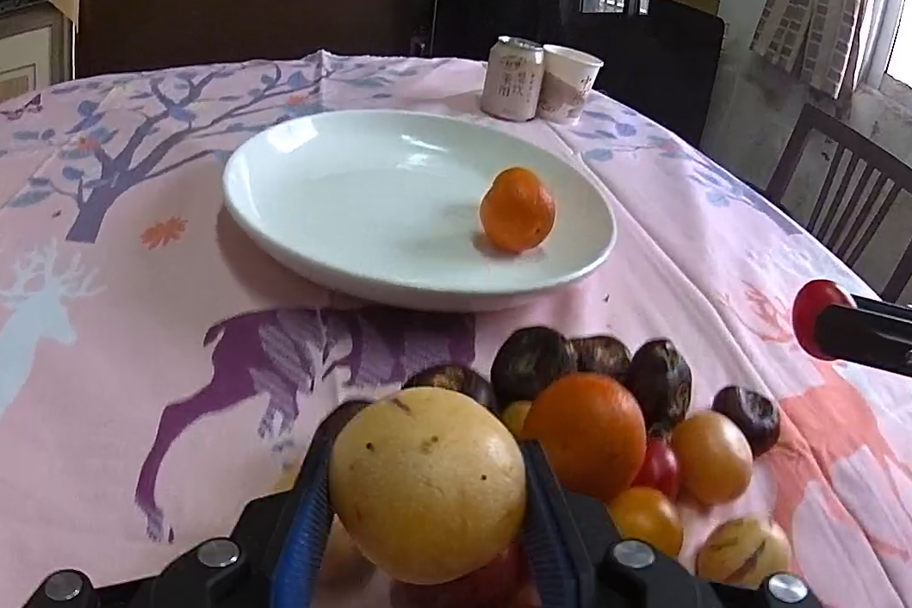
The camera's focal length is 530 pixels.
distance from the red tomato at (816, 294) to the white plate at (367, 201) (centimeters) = 28
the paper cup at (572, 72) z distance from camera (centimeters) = 54
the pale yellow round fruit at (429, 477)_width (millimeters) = 38
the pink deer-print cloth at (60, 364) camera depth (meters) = 0.21
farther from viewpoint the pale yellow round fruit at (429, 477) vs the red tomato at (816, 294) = red tomato
